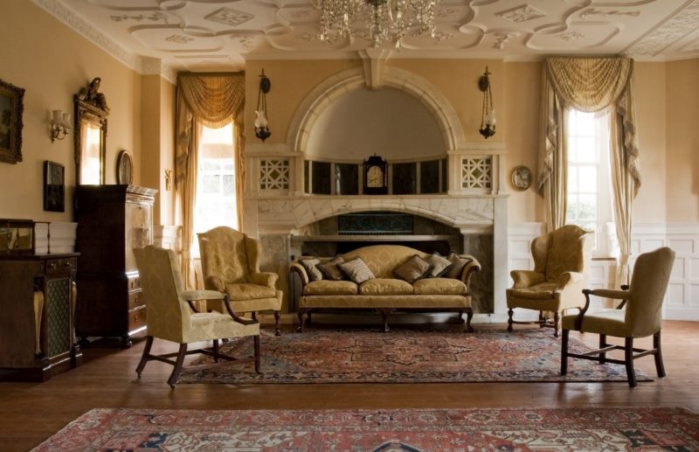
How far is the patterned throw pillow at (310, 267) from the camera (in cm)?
696.9
